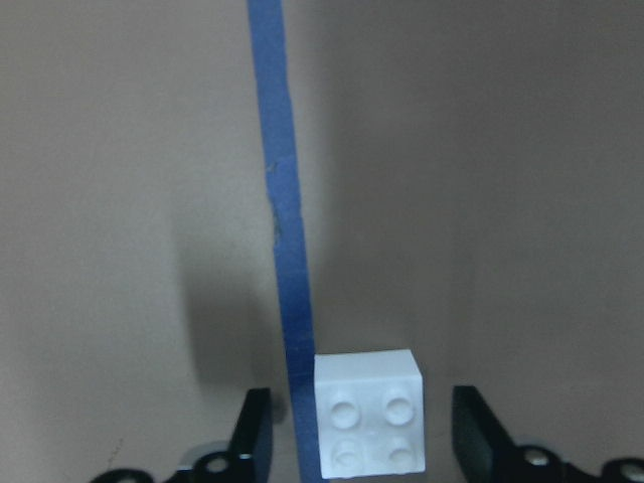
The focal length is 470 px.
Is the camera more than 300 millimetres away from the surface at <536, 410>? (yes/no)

No.

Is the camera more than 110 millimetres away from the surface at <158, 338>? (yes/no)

Yes.

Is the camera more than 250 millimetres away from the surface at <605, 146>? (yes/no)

No.

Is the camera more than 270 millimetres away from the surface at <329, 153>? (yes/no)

No.

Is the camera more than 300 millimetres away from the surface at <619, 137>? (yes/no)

No.

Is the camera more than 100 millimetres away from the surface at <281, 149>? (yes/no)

Yes.

